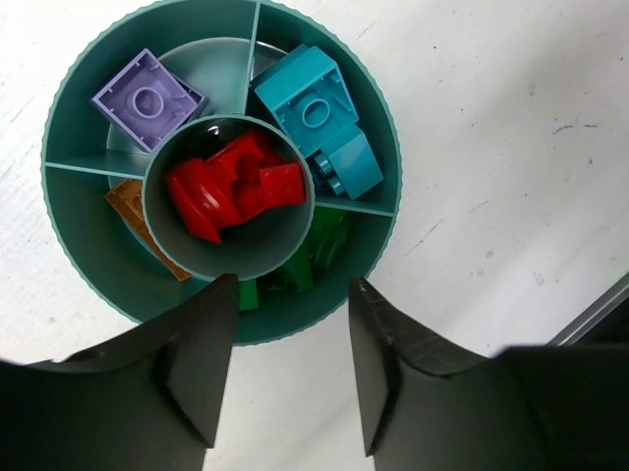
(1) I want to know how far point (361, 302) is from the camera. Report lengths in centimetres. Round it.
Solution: 11
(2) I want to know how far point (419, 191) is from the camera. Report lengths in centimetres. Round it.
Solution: 28
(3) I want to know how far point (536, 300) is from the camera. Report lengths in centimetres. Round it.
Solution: 33
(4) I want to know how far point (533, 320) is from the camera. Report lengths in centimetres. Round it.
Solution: 33
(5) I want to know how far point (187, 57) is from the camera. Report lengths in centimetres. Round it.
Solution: 21
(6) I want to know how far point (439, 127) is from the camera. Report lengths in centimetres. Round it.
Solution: 27
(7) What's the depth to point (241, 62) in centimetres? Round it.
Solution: 22
